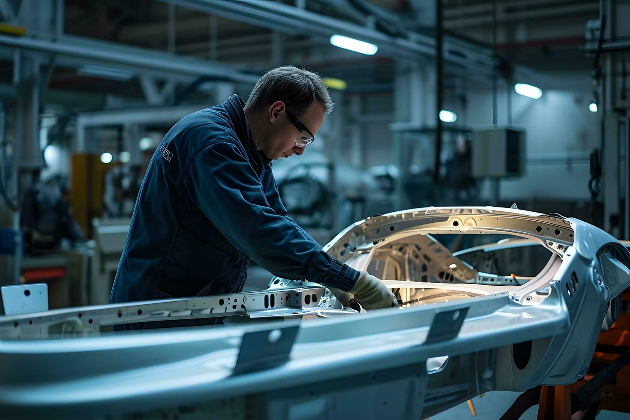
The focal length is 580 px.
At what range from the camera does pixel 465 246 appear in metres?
6.51

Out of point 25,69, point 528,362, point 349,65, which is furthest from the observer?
point 349,65

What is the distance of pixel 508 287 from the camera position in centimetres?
258

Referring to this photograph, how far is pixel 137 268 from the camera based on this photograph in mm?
1855

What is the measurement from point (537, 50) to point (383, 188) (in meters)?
3.86

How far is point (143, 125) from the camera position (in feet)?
33.3

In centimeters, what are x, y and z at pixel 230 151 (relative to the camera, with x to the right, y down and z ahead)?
(-25, -17, 173)

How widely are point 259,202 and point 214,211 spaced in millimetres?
133

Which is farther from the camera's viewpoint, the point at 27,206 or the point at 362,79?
the point at 362,79

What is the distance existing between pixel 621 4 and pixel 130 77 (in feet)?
24.8

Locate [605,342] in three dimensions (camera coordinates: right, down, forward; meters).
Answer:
(1.53, 0.70, 3.08)

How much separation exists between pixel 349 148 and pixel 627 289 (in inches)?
536

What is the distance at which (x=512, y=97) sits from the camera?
1184 centimetres

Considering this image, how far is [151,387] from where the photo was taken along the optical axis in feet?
3.76

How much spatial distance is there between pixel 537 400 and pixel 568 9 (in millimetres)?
9184

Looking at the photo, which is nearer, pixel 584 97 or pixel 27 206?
pixel 27 206

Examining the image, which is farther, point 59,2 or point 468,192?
point 468,192

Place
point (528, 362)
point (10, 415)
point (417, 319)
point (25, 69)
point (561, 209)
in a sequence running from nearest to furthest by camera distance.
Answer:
point (10, 415) → point (417, 319) → point (528, 362) → point (25, 69) → point (561, 209)

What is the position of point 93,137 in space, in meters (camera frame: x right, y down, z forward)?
(-4.06, -1.32, 10.68)

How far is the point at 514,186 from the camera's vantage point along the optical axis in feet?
37.7

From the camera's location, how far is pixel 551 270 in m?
2.21

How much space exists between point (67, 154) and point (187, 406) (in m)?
19.7

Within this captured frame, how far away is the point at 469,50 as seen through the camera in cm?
935
